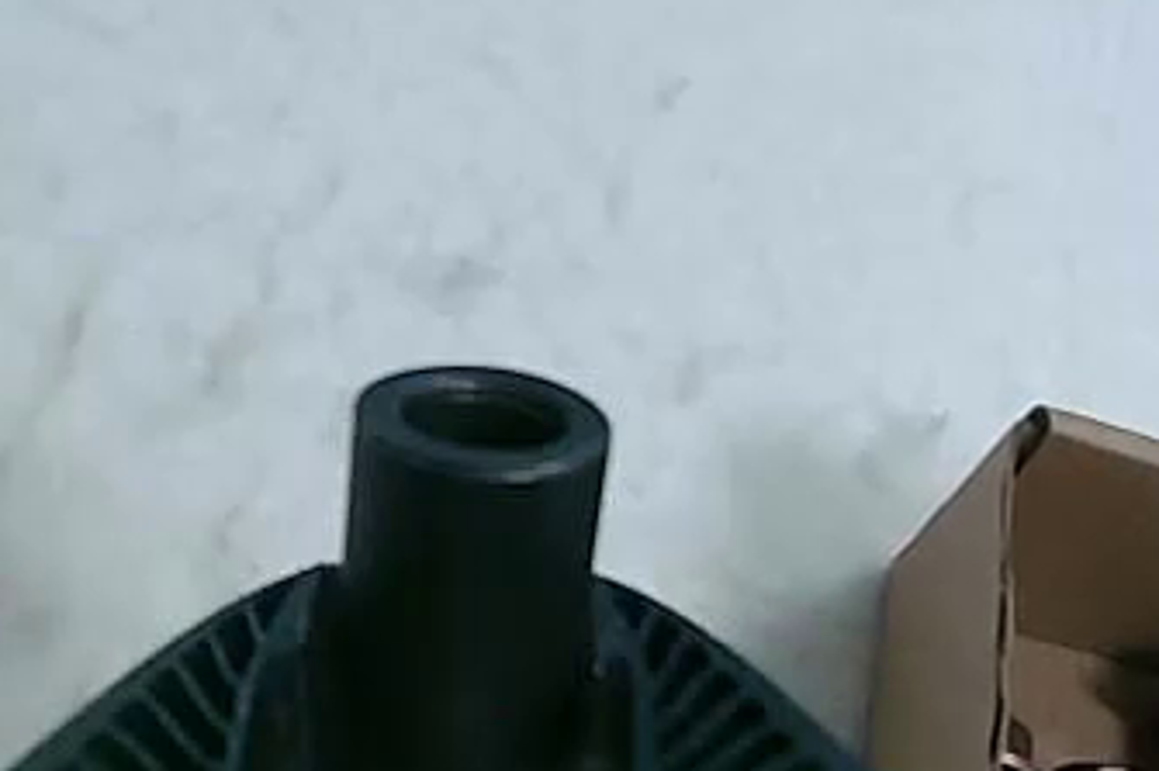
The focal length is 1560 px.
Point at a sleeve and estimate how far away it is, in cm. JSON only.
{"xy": [479, 541], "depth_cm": 11.2}
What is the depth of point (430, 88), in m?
0.295
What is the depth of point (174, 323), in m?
0.255
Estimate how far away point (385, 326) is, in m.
0.262
